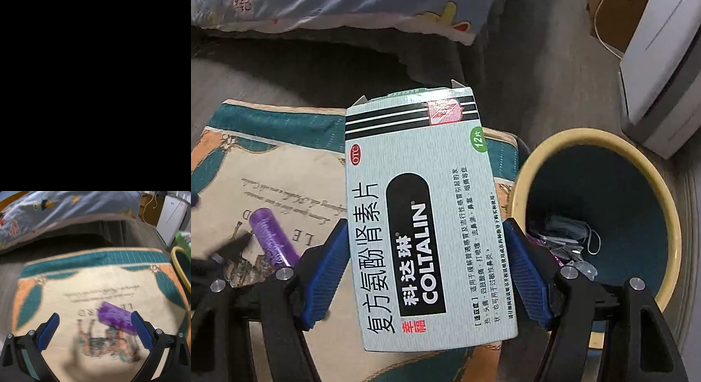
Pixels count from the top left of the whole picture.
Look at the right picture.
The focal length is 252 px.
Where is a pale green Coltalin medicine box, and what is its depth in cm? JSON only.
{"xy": [427, 221], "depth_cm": 10.3}
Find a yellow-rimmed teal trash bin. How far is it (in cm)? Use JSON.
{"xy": [528, 180], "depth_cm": 23.1}
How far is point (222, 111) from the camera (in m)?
0.332
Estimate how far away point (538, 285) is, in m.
0.070
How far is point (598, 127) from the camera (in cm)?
61.1
